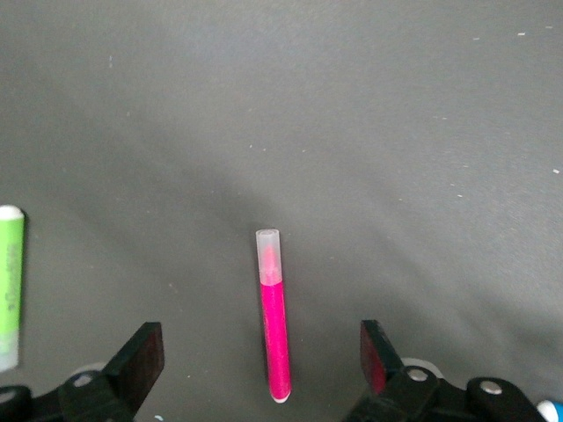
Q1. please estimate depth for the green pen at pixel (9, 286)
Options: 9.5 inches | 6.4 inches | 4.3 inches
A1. 9.5 inches

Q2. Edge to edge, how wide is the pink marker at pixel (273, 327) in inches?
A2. 0.6 inches

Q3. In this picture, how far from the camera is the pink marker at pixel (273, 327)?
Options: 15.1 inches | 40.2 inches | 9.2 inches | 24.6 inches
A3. 9.2 inches

